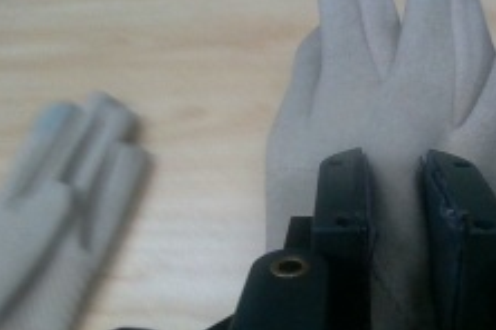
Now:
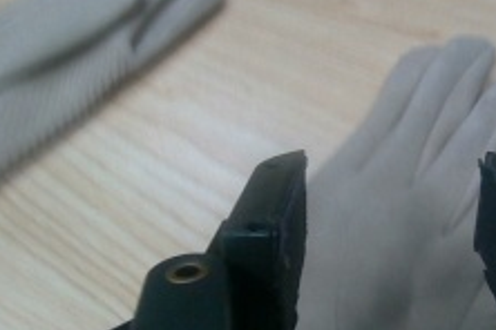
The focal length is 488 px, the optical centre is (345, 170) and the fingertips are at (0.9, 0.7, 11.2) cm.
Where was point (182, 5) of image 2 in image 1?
[114, 184]
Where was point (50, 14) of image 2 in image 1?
out of view
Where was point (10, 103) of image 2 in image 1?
out of view
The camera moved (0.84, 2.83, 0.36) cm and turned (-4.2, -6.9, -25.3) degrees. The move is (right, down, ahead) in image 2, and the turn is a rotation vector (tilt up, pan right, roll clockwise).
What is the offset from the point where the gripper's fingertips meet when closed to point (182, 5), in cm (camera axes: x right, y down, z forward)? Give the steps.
Same point in image 1: (114, 184)
Lens distortion: small
With the camera's turn undone = (114, 184) rotated by (4.2, 6.9, 25.3) degrees = (202, 66)
Shift in y = 66 − 5 = 61 px
Pixels from centre = 66 − 170 = -104 px
Depth = (focal length × move down − pixels from centre × move ahead) ÷ shift = (488 × 2.83 − (-104) × 0.36) ÷ 61 = (1381.04 − (-37.44)) ÷ 61 = 1418.48 ÷ 61 = 23.3 cm
Right of the camera ≈ -7.9 cm
Down from the camera ≈ -8.0 cm
Offset = (right, down, depth) − fingertips = (-7.9, -8.0, 23.3) − (0.9, 0.7, 11.2) = (-8.8, -8.7, 12.1) cm
Between the fingers? no
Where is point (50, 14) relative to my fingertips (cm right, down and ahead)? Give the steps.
Same point in image 1: out of view, so can't triangulate
Estimated depth ≈ 21.2 cm
Right of the camera ≈ -13.0 cm
Down from the camera ≈ -6.9 cm
Offset = (right, down, depth) − fingertips = (-13.0, -6.9, 21.2) − (0.9, 0.7, 11.2) = (-13.9, -7.6, 10.0) cm
Between the fingers? no
